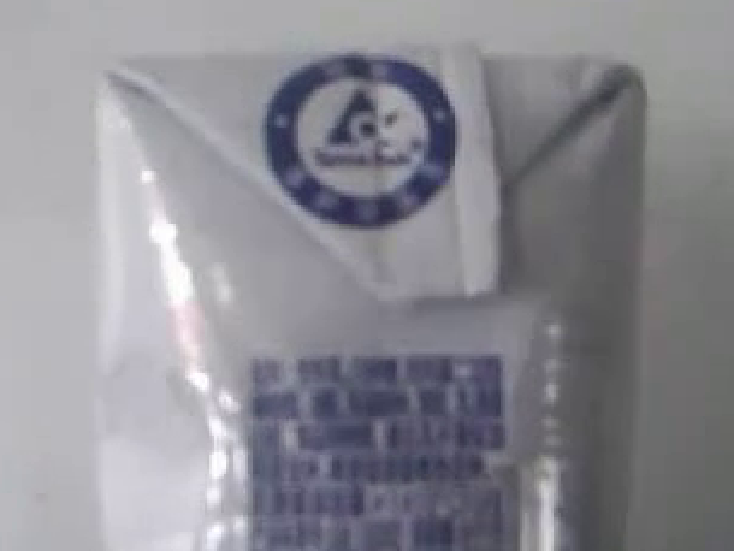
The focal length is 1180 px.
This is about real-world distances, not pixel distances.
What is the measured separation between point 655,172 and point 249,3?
2.32 inches

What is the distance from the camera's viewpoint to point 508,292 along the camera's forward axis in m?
0.077

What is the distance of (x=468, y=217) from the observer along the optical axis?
7.7 cm

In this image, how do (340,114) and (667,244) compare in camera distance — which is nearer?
(340,114)

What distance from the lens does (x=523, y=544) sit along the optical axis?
7.7cm

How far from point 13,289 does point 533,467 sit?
0.099 meters

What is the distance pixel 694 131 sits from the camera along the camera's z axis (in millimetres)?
161

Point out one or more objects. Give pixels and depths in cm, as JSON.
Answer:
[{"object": "small carton", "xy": [371, 280], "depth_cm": 7.6}]

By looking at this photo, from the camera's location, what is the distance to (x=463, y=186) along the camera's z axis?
7.7 centimetres

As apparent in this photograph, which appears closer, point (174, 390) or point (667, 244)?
point (174, 390)

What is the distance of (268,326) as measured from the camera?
0.077m

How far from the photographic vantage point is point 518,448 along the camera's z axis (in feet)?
0.252

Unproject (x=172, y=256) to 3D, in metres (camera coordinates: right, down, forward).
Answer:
(-0.013, -0.001, 0.078)

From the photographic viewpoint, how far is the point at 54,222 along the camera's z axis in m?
0.158

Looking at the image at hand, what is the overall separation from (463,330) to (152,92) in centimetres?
2.6

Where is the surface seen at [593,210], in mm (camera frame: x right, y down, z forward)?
(15, -4, 79)
